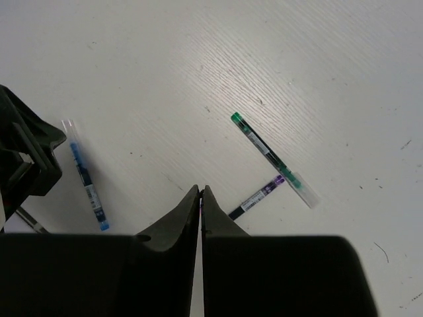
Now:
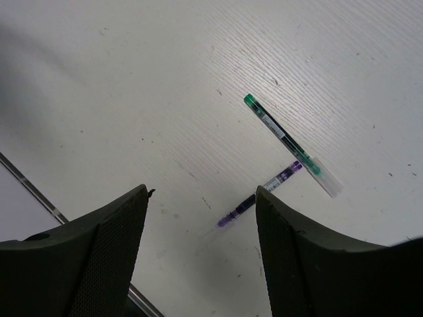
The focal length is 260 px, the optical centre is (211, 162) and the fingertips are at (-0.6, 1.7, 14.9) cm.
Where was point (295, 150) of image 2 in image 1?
[279, 166]
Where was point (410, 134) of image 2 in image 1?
[377, 152]
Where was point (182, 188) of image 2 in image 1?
[171, 201]
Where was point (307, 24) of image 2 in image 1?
[289, 50]
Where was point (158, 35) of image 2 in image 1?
[148, 52]
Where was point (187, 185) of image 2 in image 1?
[175, 198]
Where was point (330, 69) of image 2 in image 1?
[309, 92]
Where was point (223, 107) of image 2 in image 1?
[210, 123]
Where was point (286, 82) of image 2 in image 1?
[270, 102]
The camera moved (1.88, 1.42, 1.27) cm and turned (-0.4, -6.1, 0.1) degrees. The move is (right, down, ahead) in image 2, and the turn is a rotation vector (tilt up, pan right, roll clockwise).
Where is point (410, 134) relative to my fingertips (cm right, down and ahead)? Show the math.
Match in image 1: (377, 152)
Lens distortion: small
With the camera's turn undone = (377, 152) rotated by (0.4, 6.1, -0.1) degrees = (419, 149)
Parallax in y = 149 - 134 = 15 px
Pixels from centre = 149 - 162 = -13 px
Depth = (focal length · move down - pixels from centre · move ahead) / parallax = (260 · 1.42 - (-13) · 1.27) / 15 = (369.2 - (-16.51)) / 15 = 385.71 / 15 = 25.7 cm
Right of the camera ≈ 19.9 cm
Down from the camera ≈ -2.8 cm
From the fingertips = (right, down, depth) - fingertips = (19.9, -2.8, 25.7) - (-0.6, 1.7, 14.9) = (20.5, -4.5, 10.8) cm
Would the fingertips close on that exact spot? no
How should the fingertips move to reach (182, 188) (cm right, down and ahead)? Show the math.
Match in image 1: (171, 201)
Lens distortion: small
With the camera's turn undone = (171, 201) rotated by (0.4, 6.1, -0.1) degrees = (199, 199)
Parallax in x = 199 - 182 = 17 px
Pixels from centre = 199 - 211 = -12 px
Depth = (focal length · move right - pixels from centre · move ahead) / parallax = (260 · 1.88 - (-12) · 1.27) / 17 = (488.8 - (-15.24)) / 17 = 504.04 / 17 = 29.6 cm
Right of the camera = (x - centre x) · depth / focal length = (182 - 211) · 29.6 / 260 = -3.3 cm
Down from the camera = (y - centre y) · depth / focal length = (188 - 162) · 29.6 / 260 = 3.0 cm
From the fingertips = (right, down, depth) - fingertips = (-3.3, 3.0, 29.6) - (-0.6, 1.7, 14.9) = (-2.7, 1.3, 14.7) cm
Would the fingertips close on that exact spot? no
